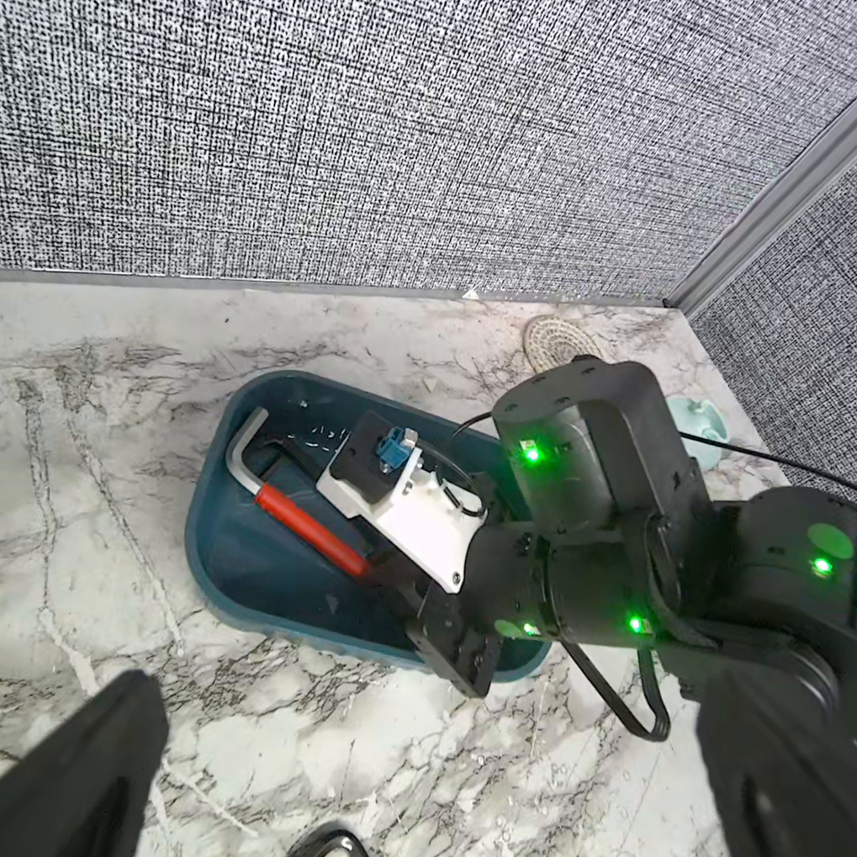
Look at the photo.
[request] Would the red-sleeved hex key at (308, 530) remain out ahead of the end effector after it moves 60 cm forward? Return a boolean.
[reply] false
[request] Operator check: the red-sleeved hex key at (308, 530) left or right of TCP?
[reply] From what I can see, left.
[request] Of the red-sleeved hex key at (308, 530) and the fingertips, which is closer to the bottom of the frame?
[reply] The fingertips are nearer the bottom of the frame than the red-sleeved hex key at (308, 530).
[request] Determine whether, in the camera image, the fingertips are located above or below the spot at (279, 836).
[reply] In the camera image, the fingertips are above the spot at (279, 836).
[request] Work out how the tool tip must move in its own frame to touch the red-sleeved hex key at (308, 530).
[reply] It's 7.6 cm to the left, 17.3 cm down and 23.5 cm forward.
